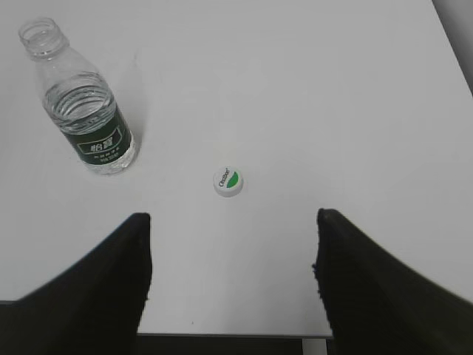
* **length of the bottle located at <83, 111> (millimetres):** 169
* **object width the bottle located at <83, 111> (millimetres):** 56
* **the bottle located at <83, 111>/the cap located at <229, 182> closer to camera:** bottle
